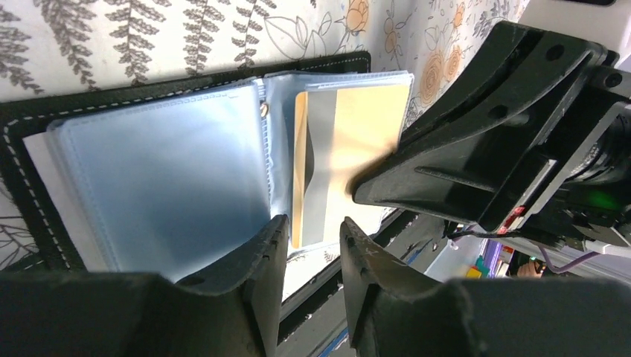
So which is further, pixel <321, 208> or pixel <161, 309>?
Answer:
pixel <321, 208>
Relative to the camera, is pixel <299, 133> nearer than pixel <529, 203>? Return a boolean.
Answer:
True
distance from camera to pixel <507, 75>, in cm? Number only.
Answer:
16.5
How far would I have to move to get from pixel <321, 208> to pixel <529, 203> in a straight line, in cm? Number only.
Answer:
11.4
